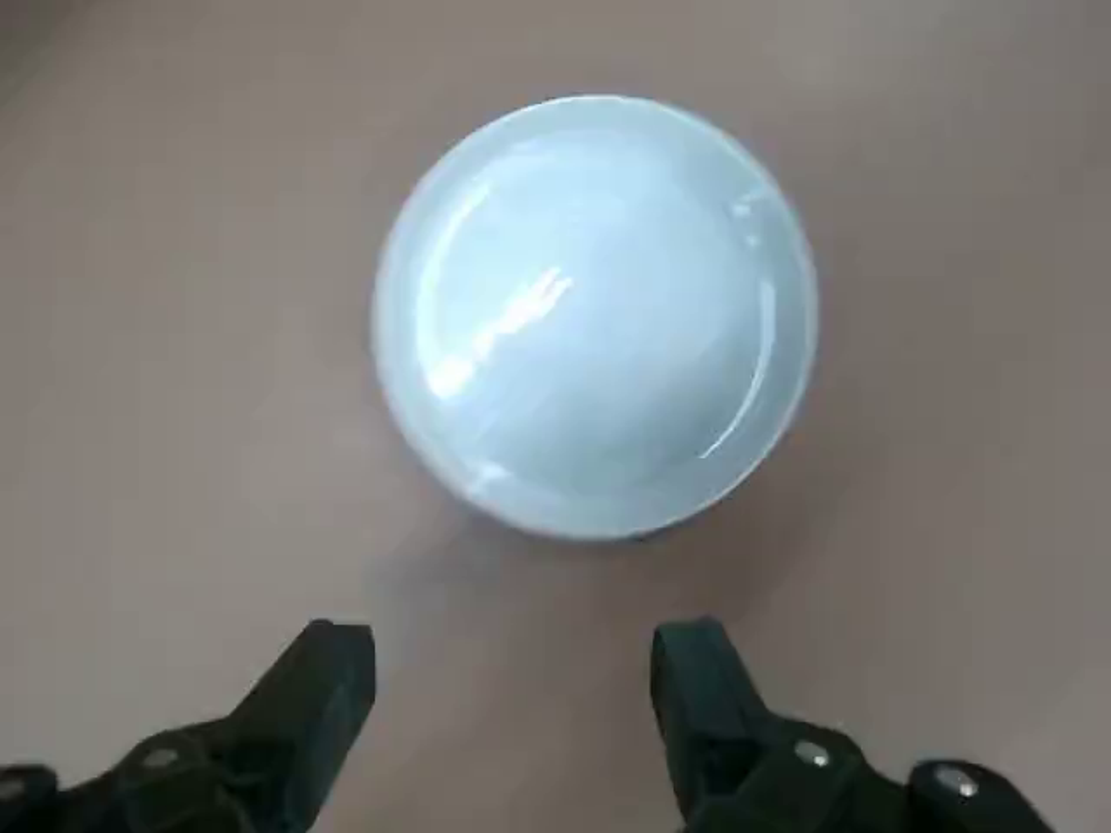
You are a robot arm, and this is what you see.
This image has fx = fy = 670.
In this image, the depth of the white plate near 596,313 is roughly 30.0cm.
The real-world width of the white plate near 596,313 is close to 19.2cm.
